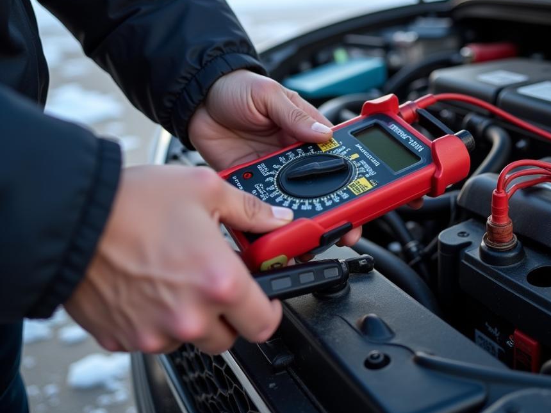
Q: Which is closer to the camera if you compare the blue plastic component in engine bay and the jacket cuff seen at (84, 230)?
A: the jacket cuff
Q: distance camera the car battery seen at (524, 302)
A rough figure will do. Write numbers in words.
A: sixty-nine centimetres
Q: From the camera, how far is the red digital multimeter? A rough figure will do. Write numbers in words.
A: seventy-five centimetres
Q: What distance is the surface at (301, 335) from the camera at? A rough figure will do. Write numbers in words.
A: sixty-nine centimetres
Q: Find the depth of the surface at (335, 148). A rough figure will do. Write numbers in words.
A: seventy-nine centimetres
Q: How much is the distance from the red digital multimeter seen at (345, 180) to the blue plastic component in engine bay seen at (339, 77)? A rough figure will do. Write numbers in words.
A: fifty-two centimetres
